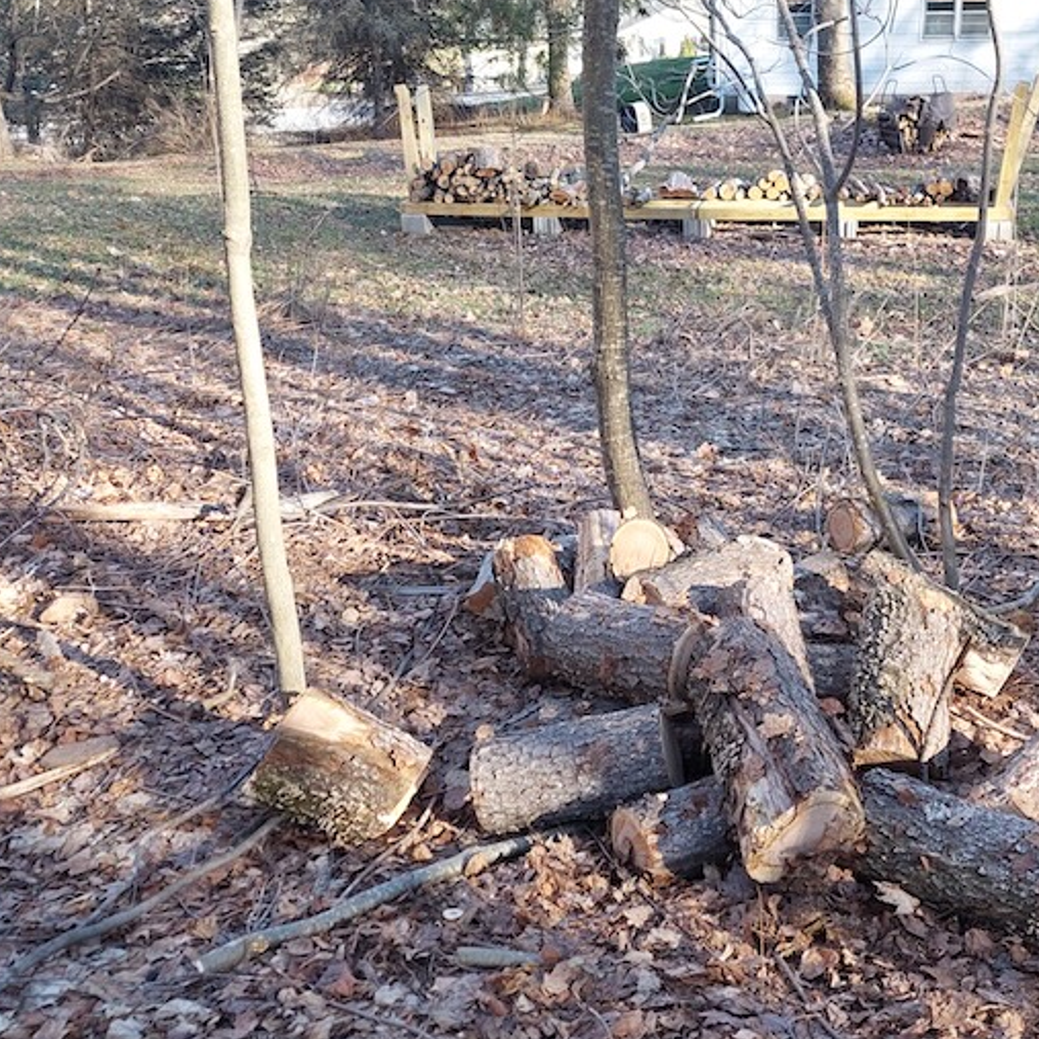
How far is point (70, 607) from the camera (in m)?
3.85
